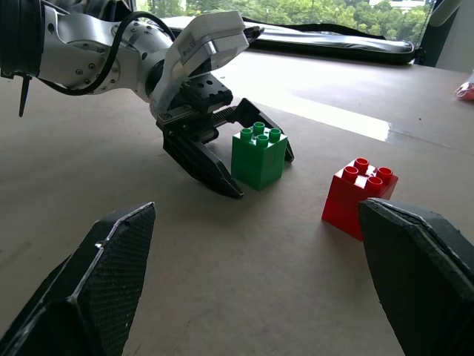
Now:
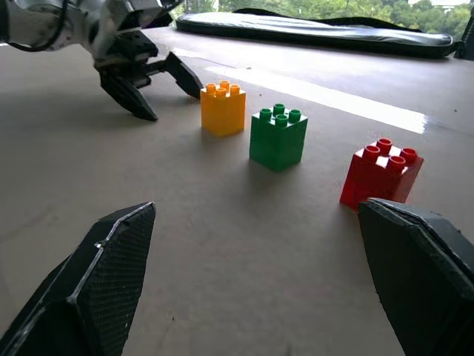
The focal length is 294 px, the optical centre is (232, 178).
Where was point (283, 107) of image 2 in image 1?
[262, 126]
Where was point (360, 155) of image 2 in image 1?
[339, 176]
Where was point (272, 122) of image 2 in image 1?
[254, 143]
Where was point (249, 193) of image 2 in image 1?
[234, 214]
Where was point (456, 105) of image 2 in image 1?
[420, 113]
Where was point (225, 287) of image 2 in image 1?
[218, 316]
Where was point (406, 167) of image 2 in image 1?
[382, 187]
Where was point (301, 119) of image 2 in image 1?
[281, 138]
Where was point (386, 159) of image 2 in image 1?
[365, 179]
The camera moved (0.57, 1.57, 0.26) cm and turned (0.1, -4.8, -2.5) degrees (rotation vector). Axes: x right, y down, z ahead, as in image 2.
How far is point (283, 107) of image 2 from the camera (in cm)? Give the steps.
Match in image 1: (262, 126)
Lens distortion: small
Without the rotation = (262, 126) rotated by (-0.1, 4.8, 2.5) degrees = (289, 128)
Disparity in y = 128 - 107 = 21 px
Pixels from centre = 128 - 178 = -50 px
Depth = (focal length * move down - pixels from centre * move ahead) / disparity = (294 * 1.57 - (-50) * 0.26) / 21 = (461.58 - (-13)) / 21 = 474.58 / 21 = 22.6 cm
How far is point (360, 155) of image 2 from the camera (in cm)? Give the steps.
Match in image 1: (339, 176)
Lens distortion: small
Without the rotation = (339, 176) rotated by (-0.1, 4.8, 2.5) degrees = (368, 182)
Disparity in y = 182 - 155 = 27 px
Pixels from centre = 182 - 178 = 4 px
Depth = (focal length * move down - pixels from centre * move ahead) / disparity = (294 * 1.57 - 4 * 0.26) / 27 = (461.58 - 1.04) / 27 = 460.54 / 27 = 17.1 cm
